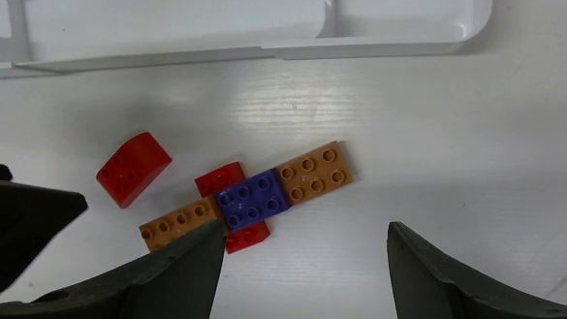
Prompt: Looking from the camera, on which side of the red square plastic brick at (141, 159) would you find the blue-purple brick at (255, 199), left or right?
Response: Right

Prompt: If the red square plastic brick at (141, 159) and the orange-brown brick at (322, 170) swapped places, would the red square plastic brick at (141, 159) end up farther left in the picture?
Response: No

